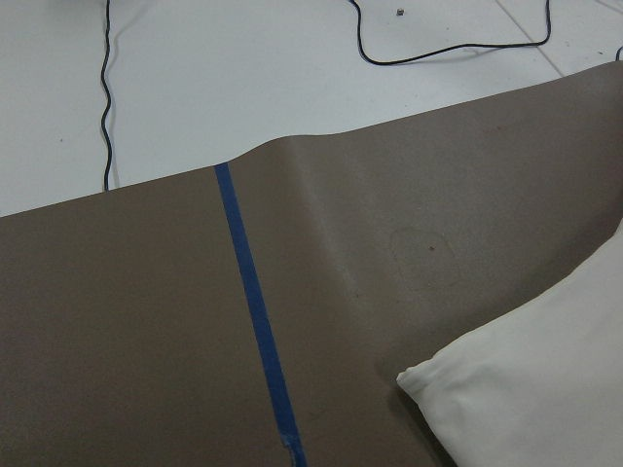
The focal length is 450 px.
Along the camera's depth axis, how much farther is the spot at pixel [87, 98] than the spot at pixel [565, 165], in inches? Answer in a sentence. I'd say 8 inches.
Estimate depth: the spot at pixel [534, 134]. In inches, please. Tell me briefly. Maybe 14 inches.
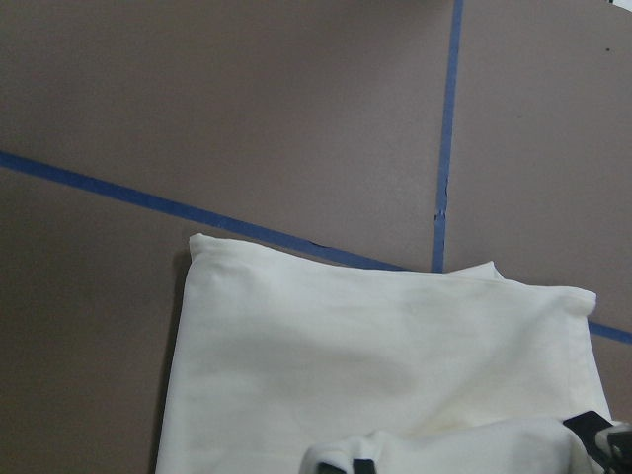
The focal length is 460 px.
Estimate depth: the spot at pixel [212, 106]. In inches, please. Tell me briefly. Maybe 14 inches.
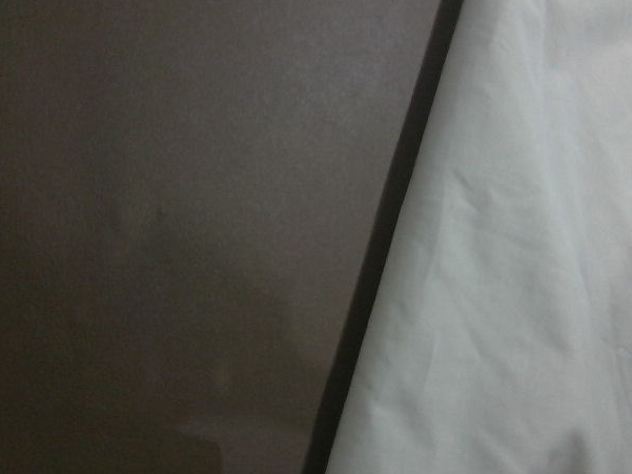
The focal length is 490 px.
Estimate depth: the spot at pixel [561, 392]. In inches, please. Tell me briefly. Maybe 8 inches.
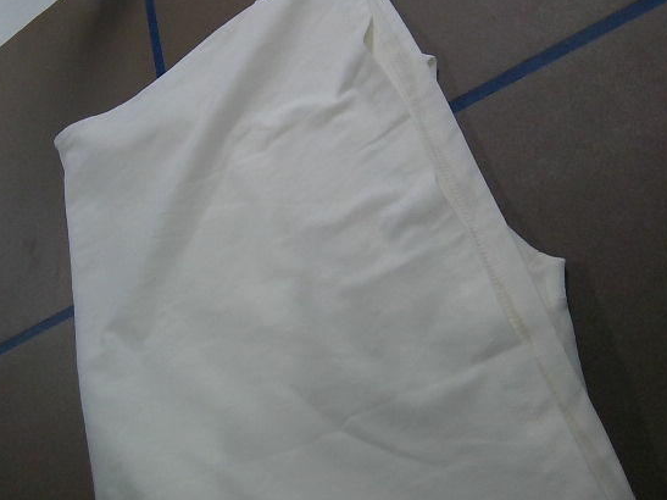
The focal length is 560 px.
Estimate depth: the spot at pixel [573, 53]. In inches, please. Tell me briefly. Maybe 13 inches.
